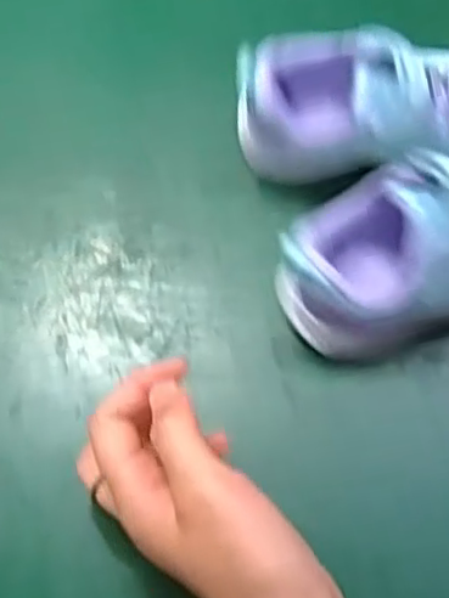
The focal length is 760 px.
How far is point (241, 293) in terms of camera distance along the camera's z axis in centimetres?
42.1

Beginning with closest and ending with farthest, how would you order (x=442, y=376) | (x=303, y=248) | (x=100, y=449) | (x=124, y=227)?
(x=100, y=449) → (x=303, y=248) → (x=442, y=376) → (x=124, y=227)

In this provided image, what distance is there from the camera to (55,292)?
0.423 meters

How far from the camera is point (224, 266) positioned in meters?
0.427

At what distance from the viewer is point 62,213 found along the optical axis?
44.7 cm

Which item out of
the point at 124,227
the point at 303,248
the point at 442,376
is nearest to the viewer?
the point at 303,248

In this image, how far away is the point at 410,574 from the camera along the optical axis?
0.369 m

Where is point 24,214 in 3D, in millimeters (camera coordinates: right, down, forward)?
(-120, -51, 449)

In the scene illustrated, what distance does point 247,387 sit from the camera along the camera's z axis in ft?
1.323

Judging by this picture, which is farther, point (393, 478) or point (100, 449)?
point (393, 478)

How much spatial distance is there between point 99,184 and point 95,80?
0.272ft

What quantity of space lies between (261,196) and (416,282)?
120 millimetres

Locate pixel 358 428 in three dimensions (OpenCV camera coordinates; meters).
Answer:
(0.066, 0.063, 0.390)

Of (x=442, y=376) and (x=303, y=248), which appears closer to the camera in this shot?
(x=303, y=248)

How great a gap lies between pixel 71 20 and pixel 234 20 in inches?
4.52

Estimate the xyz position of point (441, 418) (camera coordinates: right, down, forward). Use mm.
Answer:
(107, 58, 389)

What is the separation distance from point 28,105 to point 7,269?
0.125 meters

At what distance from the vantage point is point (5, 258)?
0.434 metres

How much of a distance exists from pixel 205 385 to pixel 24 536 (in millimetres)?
111

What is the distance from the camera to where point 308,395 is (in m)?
0.399

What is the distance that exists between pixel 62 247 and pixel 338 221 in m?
0.161

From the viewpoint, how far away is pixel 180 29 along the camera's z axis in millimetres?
501

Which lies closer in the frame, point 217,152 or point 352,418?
point 352,418
